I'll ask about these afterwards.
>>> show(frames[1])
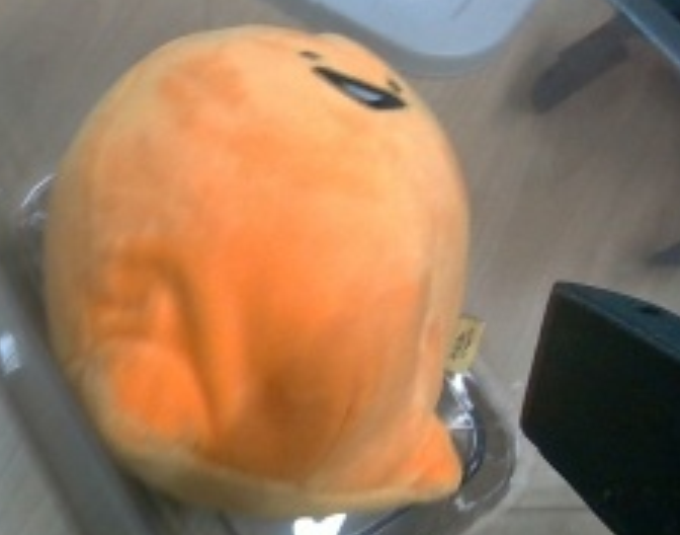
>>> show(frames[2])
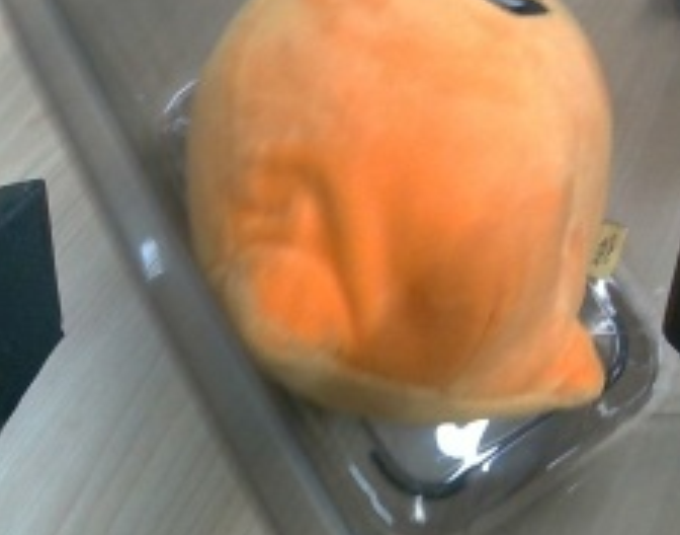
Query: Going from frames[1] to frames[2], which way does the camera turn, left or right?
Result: Left
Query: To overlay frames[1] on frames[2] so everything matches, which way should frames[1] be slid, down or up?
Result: Up
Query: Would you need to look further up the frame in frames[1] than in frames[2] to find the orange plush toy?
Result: No
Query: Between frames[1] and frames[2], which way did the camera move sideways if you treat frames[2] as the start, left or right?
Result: Right
